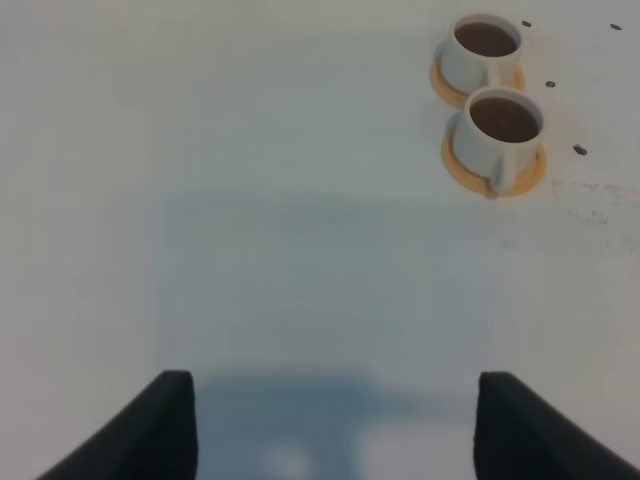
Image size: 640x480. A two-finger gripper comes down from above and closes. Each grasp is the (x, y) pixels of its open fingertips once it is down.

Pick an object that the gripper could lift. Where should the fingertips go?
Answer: [[439, 125], [547, 165]]

